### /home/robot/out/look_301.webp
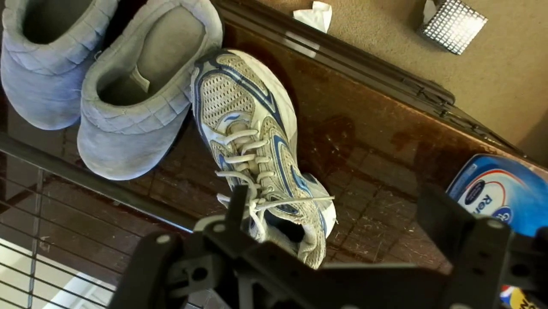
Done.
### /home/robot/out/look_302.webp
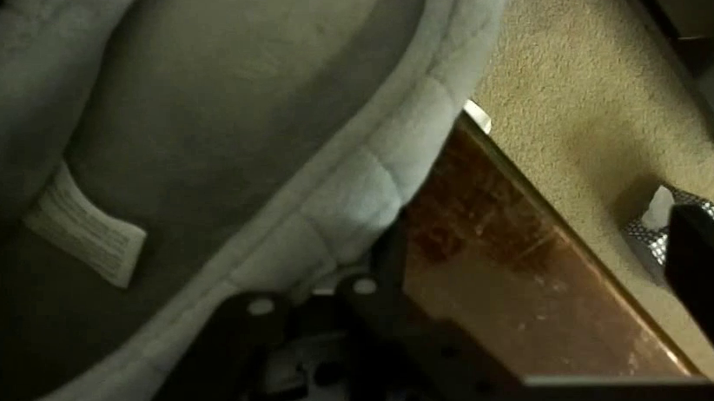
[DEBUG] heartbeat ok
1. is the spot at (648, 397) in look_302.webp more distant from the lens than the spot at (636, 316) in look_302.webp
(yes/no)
no
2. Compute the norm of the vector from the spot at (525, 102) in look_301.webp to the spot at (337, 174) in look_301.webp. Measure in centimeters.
97.5cm
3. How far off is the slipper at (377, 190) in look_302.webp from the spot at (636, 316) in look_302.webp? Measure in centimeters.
11.0cm
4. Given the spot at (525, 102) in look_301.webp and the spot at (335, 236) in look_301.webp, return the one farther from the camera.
the spot at (525, 102) in look_301.webp
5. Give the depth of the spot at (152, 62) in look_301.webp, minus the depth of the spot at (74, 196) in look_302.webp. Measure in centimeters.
18.8cm
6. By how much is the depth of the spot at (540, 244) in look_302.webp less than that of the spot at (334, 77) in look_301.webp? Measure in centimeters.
17.2cm
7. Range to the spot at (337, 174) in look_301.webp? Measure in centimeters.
40.7cm
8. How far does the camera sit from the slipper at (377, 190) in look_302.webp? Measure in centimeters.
12.1cm
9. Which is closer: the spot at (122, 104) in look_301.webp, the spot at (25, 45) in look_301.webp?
the spot at (25, 45) in look_301.webp
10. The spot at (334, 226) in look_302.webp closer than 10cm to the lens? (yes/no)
no
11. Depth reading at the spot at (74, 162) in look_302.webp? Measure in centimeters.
15.6cm
